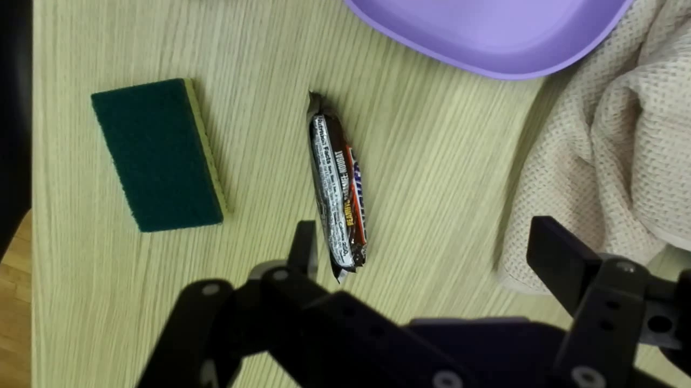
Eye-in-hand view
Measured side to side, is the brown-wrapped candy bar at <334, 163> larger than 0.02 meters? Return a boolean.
true

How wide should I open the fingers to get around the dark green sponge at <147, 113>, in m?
0.071 meters

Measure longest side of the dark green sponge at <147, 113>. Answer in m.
0.108 meters

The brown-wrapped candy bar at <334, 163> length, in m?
0.124 meters

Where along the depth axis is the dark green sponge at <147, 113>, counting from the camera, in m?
0.278 meters

